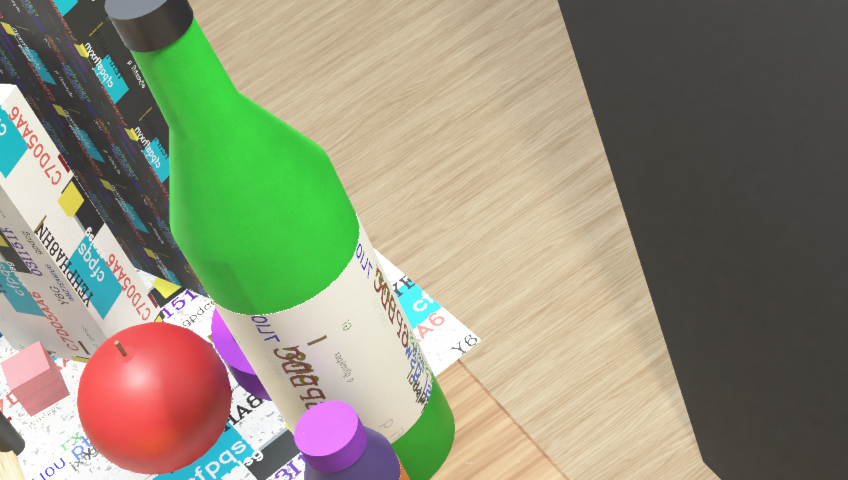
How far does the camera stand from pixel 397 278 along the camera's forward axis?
2.999ft

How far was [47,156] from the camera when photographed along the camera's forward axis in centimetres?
84.8

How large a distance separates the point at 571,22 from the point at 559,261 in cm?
78.6

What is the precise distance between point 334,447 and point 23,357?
0.933 ft

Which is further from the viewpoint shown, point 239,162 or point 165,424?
point 165,424

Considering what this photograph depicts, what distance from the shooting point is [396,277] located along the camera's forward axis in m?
0.915

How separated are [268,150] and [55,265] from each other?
234 millimetres

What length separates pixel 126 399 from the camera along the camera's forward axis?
81.8cm

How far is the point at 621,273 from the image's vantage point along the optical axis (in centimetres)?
209.7

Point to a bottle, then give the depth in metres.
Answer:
(282, 246), 0.684 metres

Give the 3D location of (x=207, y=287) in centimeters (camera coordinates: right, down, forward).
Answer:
(-9.5, 2.1, 71.5)

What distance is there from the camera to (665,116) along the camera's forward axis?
132.8 centimetres

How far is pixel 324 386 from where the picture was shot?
0.746 meters

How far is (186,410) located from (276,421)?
63 millimetres

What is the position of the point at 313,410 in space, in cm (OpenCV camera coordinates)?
(-5.0, 7.7, 73.2)

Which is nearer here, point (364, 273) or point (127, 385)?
point (364, 273)

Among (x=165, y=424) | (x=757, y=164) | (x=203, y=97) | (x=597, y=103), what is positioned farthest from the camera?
(x=597, y=103)

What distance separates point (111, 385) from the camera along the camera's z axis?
0.823 metres
